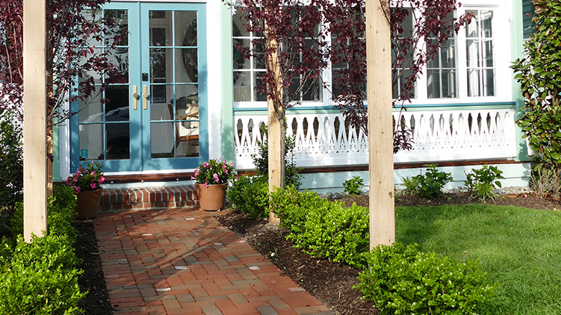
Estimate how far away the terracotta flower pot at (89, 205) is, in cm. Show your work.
Endpoints: (90, 190), (90, 218)
Physical size ~ 32.7 cm
Size in the image = 218 - 190 = 28 px
Focal length ~ 640 px
Distance from the camera = focal length * physical size / size in the image = 640 * 32.7 / 28 = 747.4 cm
